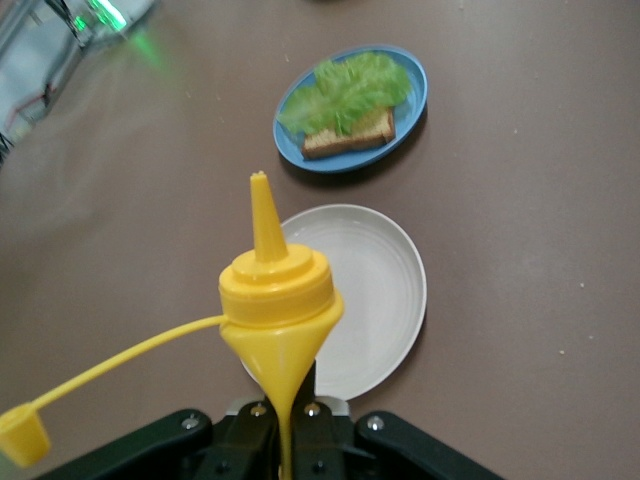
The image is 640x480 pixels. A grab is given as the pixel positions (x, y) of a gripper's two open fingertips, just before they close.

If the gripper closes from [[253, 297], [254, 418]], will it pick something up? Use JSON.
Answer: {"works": false, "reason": "misses"}

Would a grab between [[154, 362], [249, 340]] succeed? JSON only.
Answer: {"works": false, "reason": "finger_hits_object"}

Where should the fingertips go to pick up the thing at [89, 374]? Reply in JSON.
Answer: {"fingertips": [[89, 402], [227, 330]]}

